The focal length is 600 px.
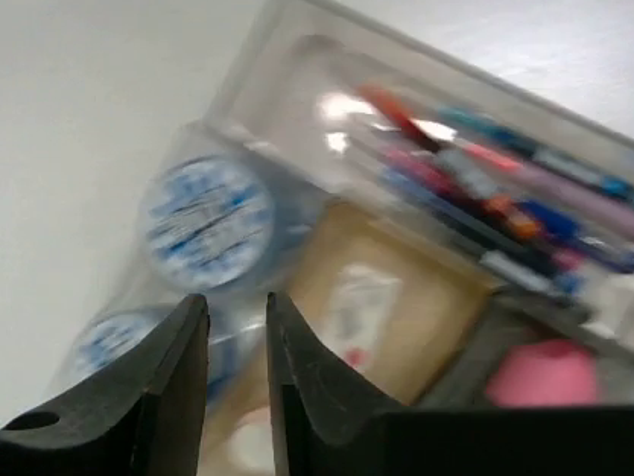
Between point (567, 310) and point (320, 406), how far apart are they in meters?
0.259

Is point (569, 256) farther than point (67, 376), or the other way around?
point (67, 376)

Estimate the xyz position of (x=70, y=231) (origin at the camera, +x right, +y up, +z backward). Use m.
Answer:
(-0.154, 0.004, -0.362)

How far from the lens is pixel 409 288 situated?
31.8cm

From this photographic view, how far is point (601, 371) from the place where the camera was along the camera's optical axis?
0.914ft

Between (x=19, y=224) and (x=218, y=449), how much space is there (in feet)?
0.624

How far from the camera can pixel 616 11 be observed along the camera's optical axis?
313 mm

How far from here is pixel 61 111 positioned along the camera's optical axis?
363 mm

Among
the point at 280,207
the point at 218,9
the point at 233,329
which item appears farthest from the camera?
the point at 218,9

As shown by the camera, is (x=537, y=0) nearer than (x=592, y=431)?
No

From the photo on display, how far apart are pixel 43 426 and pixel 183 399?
0.049 meters

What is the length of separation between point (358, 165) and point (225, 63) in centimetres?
9.8

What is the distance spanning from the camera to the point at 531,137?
1.043 feet

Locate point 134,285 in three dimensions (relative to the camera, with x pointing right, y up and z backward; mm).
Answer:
(-110, -28, -355)

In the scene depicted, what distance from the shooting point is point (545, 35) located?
12.52 inches

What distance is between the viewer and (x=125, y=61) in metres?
0.356

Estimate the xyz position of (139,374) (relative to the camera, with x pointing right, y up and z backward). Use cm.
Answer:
(-2.8, -2.1, -9.1)

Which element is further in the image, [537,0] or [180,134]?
[180,134]

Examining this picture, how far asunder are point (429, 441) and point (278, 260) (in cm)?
24.9

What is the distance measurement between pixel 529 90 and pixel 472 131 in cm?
3.5

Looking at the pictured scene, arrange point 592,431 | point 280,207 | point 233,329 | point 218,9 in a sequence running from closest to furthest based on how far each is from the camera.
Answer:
point 592,431, point 280,207, point 233,329, point 218,9

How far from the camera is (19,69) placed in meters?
0.368

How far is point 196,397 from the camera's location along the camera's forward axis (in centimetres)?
13.9
